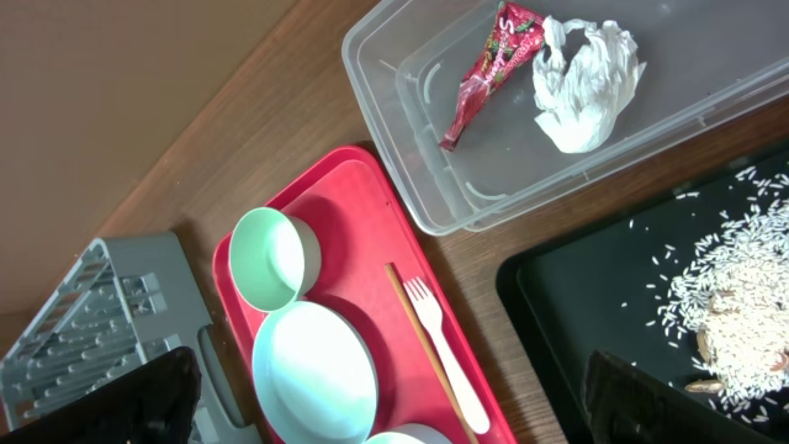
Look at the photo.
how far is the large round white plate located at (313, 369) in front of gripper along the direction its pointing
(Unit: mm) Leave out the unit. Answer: 289
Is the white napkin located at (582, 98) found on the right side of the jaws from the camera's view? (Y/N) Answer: Y
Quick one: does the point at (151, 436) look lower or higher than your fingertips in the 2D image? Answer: lower
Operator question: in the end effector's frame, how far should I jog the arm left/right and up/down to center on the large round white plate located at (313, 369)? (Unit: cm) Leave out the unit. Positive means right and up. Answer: [-9.4, -28.9]
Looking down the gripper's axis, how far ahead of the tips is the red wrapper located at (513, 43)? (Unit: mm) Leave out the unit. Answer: 303
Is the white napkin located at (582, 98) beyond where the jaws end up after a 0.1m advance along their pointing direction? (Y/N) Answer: Y
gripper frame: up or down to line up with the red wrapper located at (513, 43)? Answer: up
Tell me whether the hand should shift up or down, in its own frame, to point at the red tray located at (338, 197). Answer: down
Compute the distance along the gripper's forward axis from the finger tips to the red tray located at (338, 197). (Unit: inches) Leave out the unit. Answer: 14.0
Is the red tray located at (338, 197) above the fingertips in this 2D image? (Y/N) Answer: Y
